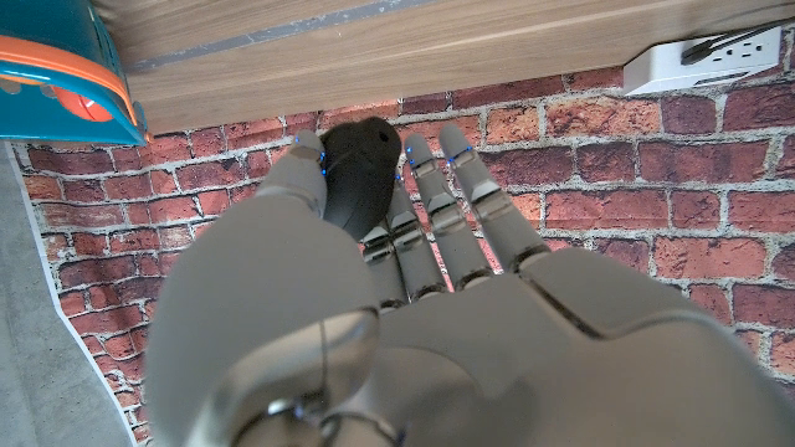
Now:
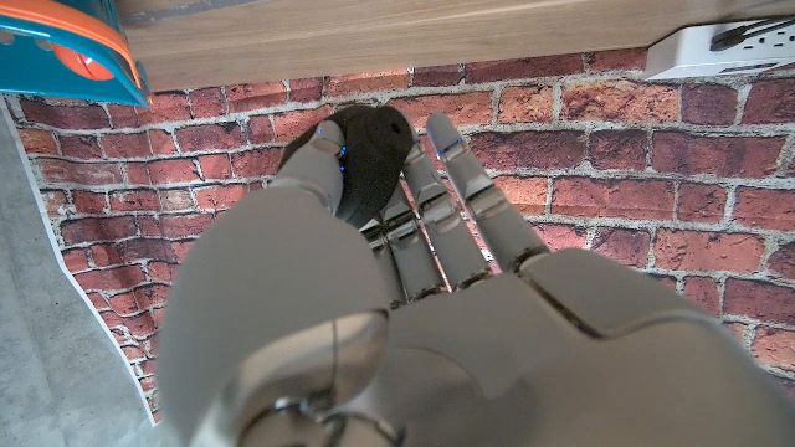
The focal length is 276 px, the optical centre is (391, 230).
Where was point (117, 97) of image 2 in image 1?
[116, 137]
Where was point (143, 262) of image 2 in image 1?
[141, 302]
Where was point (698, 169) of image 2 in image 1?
[688, 176]
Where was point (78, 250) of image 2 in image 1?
[76, 292]
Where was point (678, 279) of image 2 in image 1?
[683, 288]
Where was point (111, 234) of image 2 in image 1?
[109, 274]
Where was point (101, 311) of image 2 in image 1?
[95, 355]
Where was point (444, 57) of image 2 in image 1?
[430, 86]
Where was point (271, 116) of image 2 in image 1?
[268, 150]
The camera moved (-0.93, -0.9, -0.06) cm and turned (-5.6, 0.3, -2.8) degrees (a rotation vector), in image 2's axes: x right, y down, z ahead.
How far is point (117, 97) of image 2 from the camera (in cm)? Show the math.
Match in image 1: (116, 137)
Lens distortion: small, but non-square pixels can throw off triangulation
Depth by eye ≈ 28.4 cm
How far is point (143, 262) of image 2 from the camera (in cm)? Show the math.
Match in image 1: (141, 302)
Lens distortion: small
With the camera's turn undone = (141, 302) rotated by (5.6, -0.3, 2.8) degrees = (140, 262)
Shift in x = 140 − 143 = -3 px, too small to triangulate
Depth by eye ≈ 81.8 cm
